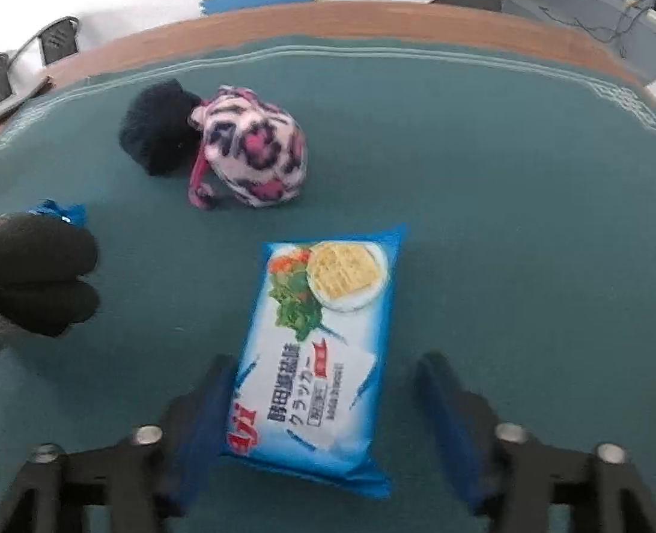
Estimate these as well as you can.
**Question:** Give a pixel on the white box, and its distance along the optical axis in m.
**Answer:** I can't answer that: there isn't a white box in the photo.

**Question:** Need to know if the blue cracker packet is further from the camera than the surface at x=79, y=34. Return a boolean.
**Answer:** False

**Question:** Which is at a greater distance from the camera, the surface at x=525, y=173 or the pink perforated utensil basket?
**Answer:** I don't see the pink perforated utensil basket anywhere in the frame.

